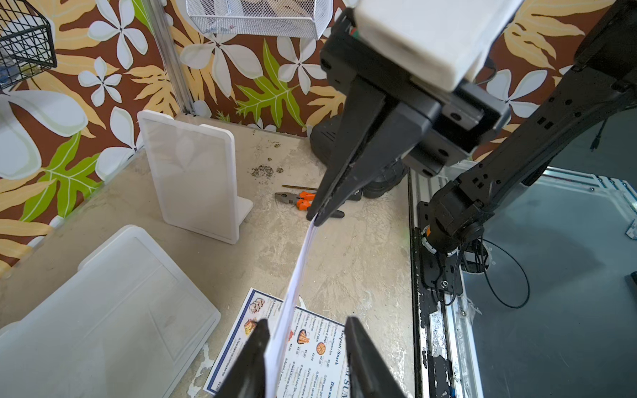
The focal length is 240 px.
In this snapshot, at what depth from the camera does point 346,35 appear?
0.129m

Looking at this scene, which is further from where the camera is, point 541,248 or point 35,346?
point 541,248

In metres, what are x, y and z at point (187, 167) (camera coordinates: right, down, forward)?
(-0.228, -0.052, 0.406)

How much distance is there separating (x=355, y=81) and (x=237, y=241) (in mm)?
419

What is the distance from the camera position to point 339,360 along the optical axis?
1.238 ft

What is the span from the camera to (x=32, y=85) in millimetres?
407

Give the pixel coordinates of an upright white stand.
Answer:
(191, 178)

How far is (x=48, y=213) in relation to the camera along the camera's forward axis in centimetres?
47.1

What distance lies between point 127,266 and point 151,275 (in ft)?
0.104

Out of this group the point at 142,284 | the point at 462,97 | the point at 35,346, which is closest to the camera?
the point at 462,97

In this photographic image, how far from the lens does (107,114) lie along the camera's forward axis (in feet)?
1.799

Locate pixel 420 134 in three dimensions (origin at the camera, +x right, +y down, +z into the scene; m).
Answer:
(0.051, -0.031, 0.123)

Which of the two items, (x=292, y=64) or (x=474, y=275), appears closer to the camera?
(x=474, y=275)

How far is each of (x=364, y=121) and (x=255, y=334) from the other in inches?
4.15

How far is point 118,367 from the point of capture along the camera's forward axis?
258 mm

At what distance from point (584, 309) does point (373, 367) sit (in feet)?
2.088

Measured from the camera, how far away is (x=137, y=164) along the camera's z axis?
592 mm

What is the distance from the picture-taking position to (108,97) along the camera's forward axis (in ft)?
1.779
